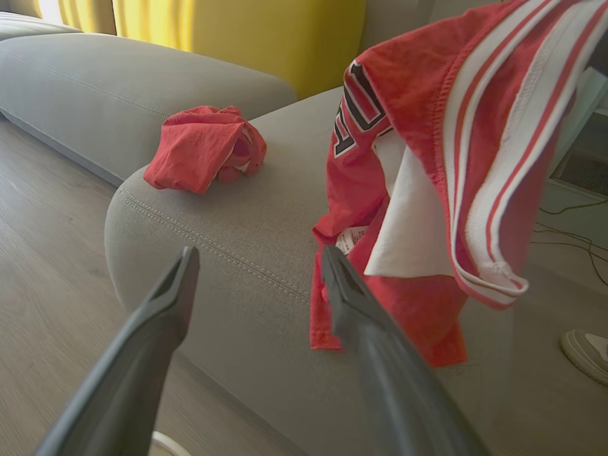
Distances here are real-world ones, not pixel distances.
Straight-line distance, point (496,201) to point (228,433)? 21.7 in
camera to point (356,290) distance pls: 3.6 in
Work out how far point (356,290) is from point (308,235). 11.3 in
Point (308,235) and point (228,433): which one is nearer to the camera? Point (308,235)
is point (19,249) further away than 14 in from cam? Yes
